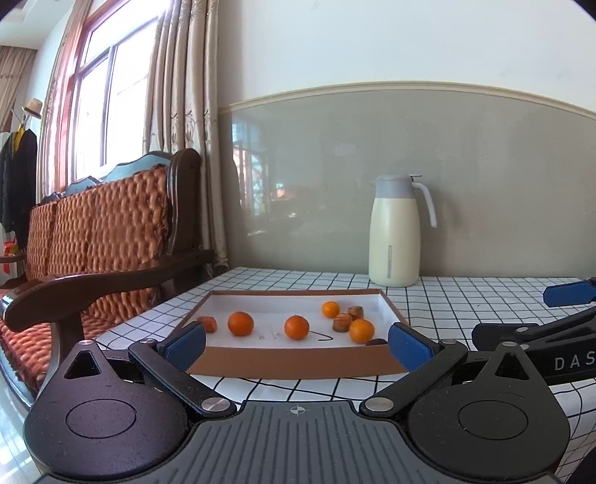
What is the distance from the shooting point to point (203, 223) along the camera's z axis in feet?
2.981

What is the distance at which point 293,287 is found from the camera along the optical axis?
0.704m

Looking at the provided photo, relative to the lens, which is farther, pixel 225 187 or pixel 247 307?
pixel 225 187

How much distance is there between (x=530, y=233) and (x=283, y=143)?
2.728ft

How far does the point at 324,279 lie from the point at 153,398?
2.345 feet

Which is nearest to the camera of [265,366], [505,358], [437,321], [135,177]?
[505,358]

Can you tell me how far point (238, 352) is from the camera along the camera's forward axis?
324 millimetres

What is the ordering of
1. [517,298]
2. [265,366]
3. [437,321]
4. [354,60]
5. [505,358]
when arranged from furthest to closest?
[354,60]
[517,298]
[437,321]
[265,366]
[505,358]

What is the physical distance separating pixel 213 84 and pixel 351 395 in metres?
0.996

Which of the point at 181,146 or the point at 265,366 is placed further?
the point at 181,146

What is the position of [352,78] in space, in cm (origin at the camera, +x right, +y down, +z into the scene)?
(17.1, -55.9, 73.3)

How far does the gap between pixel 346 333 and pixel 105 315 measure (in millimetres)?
921

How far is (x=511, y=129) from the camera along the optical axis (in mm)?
586

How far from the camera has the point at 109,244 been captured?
0.864 meters

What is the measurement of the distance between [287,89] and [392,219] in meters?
0.560

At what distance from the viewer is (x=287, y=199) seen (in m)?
0.866

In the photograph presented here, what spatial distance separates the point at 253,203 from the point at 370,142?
42.5cm

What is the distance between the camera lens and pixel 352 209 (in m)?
0.804

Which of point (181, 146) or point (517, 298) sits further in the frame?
point (181, 146)

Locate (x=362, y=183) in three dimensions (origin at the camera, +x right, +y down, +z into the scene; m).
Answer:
(0.189, -0.215, 0.781)

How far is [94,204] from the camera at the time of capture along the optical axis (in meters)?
0.949

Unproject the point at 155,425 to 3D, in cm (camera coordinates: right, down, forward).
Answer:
(-3.2, 3.8, 4.8)

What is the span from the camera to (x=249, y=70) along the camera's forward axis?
837 mm
